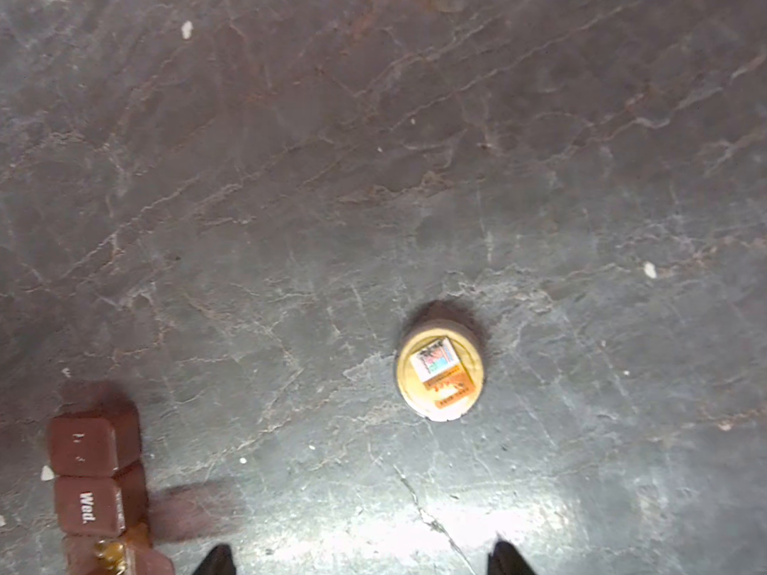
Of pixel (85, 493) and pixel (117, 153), pixel (117, 153) is lower.
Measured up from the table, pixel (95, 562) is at 1.8 cm.
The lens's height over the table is 21.6 cm.
